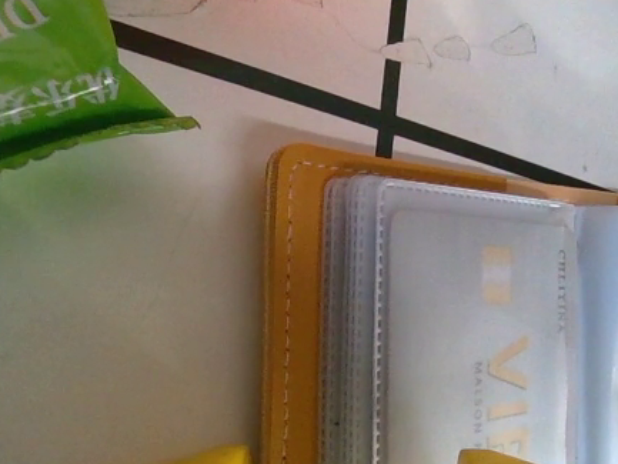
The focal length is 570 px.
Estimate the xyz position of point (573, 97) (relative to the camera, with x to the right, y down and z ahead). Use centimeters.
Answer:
(6.8, -3.4, 14.2)

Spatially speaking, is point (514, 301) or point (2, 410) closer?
point (2, 410)

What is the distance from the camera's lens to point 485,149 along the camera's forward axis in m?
0.13

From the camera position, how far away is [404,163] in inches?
4.48

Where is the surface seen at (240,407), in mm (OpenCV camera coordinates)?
(-12, 30, 95)

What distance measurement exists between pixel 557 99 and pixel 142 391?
11.7 centimetres

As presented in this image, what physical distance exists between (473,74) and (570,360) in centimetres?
6.6

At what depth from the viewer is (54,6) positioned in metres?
0.07

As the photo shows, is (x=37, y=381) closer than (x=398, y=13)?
Yes

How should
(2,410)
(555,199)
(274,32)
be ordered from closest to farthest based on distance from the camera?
(2,410)
(274,32)
(555,199)

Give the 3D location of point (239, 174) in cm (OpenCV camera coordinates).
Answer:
(-1.2, -1.0, 9.8)

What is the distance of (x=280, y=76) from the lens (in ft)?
0.34

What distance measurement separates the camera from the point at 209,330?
9.3cm

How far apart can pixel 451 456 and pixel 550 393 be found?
0.095 feet

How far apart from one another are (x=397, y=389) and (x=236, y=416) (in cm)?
2.8

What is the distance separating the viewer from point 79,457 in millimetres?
82

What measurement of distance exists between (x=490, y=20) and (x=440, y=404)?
87mm

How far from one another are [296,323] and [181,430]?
0.082 feet

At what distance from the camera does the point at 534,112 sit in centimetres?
13.5

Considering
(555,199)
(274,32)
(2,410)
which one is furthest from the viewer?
(555,199)

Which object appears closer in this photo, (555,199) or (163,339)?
(163,339)

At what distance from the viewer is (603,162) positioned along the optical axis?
147 mm

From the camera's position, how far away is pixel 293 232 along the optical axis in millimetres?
97
